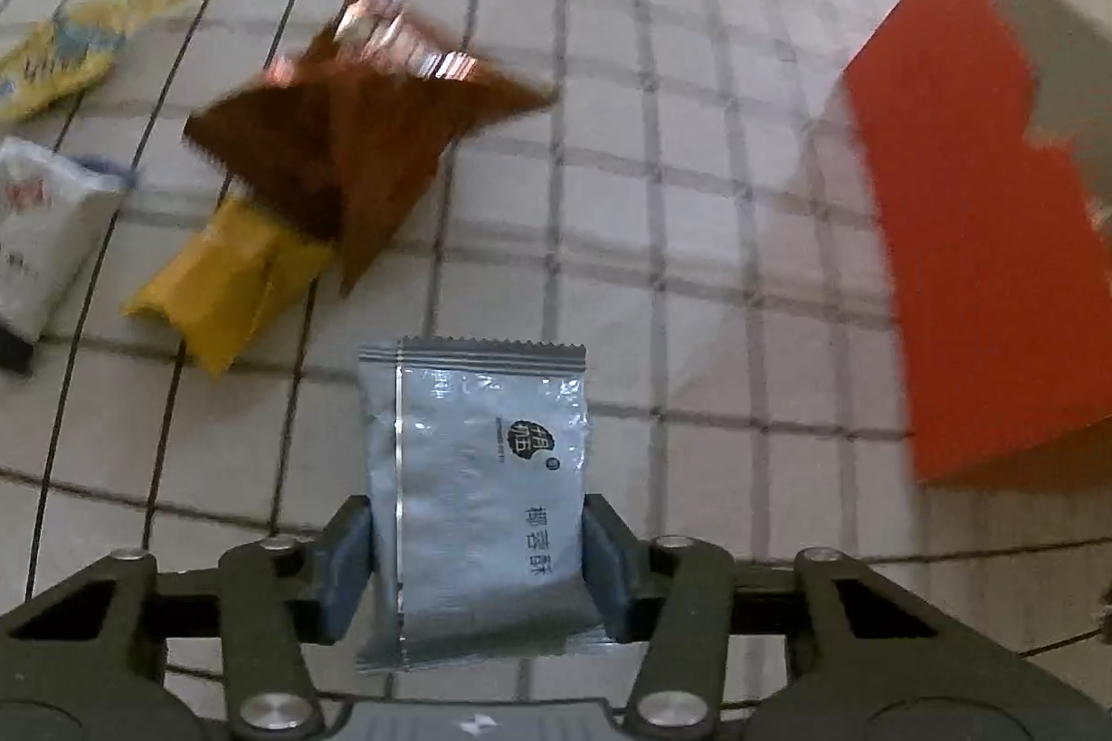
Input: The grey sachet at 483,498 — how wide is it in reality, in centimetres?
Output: 4.2 cm
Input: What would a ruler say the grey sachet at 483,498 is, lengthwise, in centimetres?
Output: 6.5 cm
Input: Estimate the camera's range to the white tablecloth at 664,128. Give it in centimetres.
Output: 25.2 cm
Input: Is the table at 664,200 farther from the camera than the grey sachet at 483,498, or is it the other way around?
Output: the table
